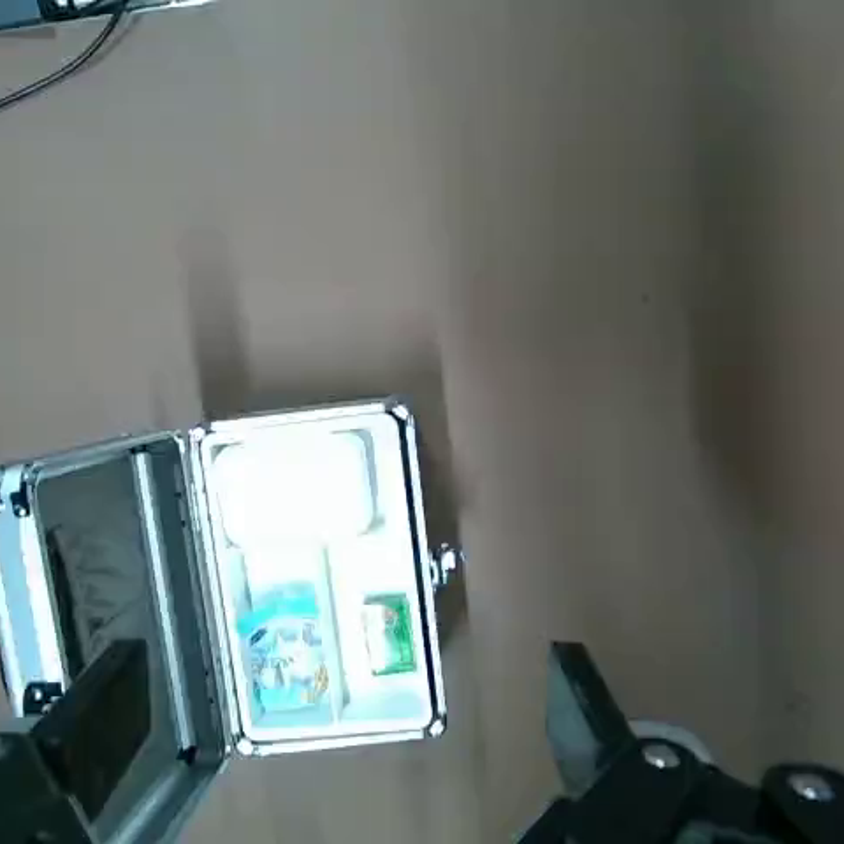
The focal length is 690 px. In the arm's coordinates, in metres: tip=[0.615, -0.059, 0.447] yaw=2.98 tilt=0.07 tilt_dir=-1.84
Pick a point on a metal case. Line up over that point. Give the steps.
Metal case: at (113, 540)
Going straight down, the gripper lands at: (381, 471)
Offset right in the picture ≈ -0.172 m
Offset up in the picture ≈ -0.037 m
Picture right, in the arm's axes = (cos(yaw), sin(yaw)) = (cos(2.98), sin(2.98)) = (-0.987, 0.161)
Picture up, in the arm's axes = (-sin(yaw), cos(yaw)) = (-0.161, -0.987)
Move = offset right · picture right + offset up · picture up = -0.172 · (-0.987, 0.161) + (-0.037) · (-0.161, -0.987) = (0.176, 0.009) m
New position = tip + move = (0.615, -0.059) + (0.176, 0.009) = (0.791, -0.050) m
Distance to move = √(0.176² + 0.009²) = 0.176 m
Lined up before the move (within 0.02 m)? 0.176 ≥ 0.02, so no
